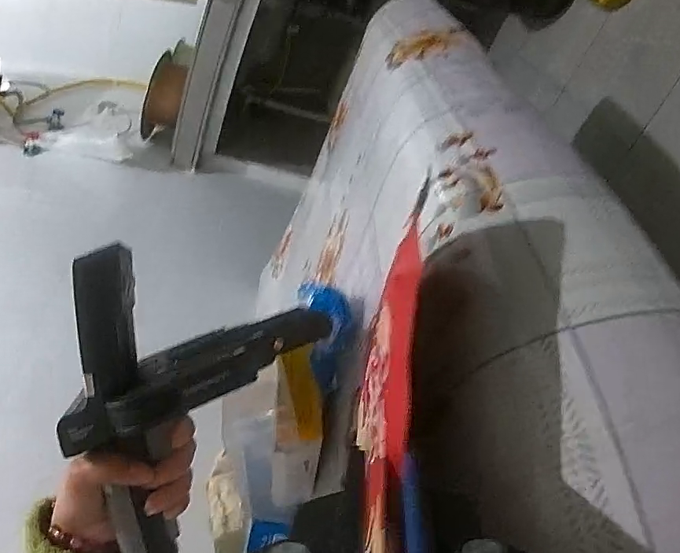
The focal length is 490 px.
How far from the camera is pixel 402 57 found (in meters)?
0.42

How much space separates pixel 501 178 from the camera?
0.22m

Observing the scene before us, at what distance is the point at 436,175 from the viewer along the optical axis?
258 mm

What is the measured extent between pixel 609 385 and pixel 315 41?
1551mm

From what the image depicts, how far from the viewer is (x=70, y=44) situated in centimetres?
142.9

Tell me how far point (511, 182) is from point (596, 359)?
0.11m

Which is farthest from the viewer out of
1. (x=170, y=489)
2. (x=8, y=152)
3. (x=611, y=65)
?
(x=8, y=152)

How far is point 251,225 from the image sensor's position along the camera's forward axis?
116.8cm

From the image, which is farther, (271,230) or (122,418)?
(271,230)

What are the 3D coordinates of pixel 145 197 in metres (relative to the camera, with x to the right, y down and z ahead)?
(-0.474, -0.201, 1.104)

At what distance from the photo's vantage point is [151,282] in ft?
3.02

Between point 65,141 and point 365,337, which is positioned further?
point 65,141

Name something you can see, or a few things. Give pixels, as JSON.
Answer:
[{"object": "red snack bag", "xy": [384, 422]}]

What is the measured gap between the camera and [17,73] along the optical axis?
142.1 cm

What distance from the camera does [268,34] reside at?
111.9cm

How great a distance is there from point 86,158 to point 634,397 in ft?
4.30

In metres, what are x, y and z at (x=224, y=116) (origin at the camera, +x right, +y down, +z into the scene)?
(-0.300, -0.418, 1.184)

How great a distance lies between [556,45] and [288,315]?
1.05m
